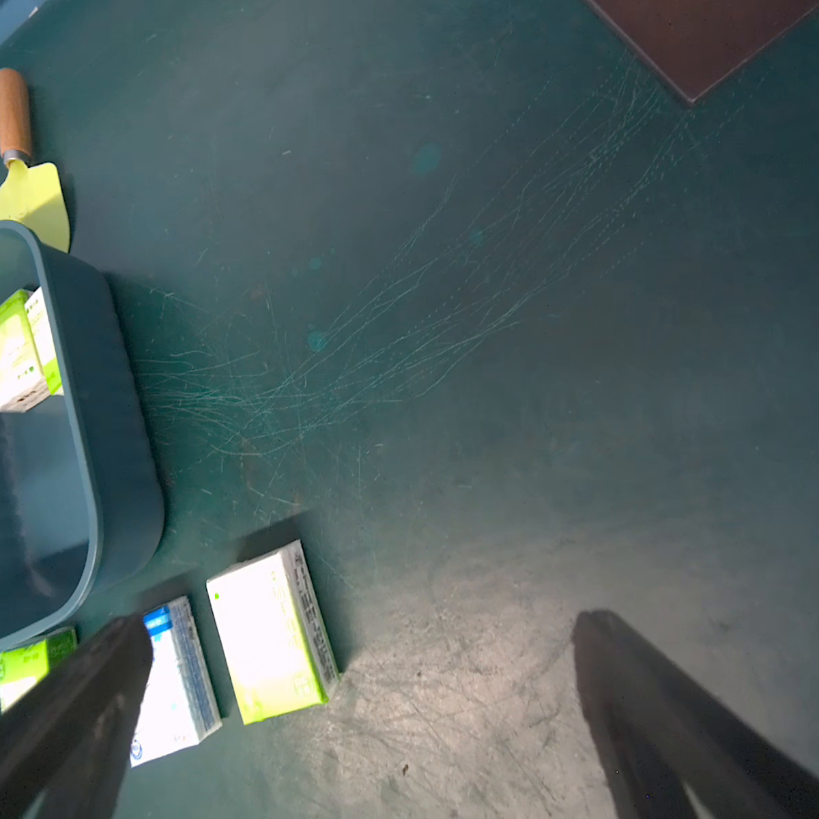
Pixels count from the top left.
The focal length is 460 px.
Relative to my fingers, the yellow-green toy trowel at 30,200 is on my left.
Counting only the direction the gripper points, the yellow-green toy trowel at 30,200 is ahead of the jaw tips by 34.1 centimetres.
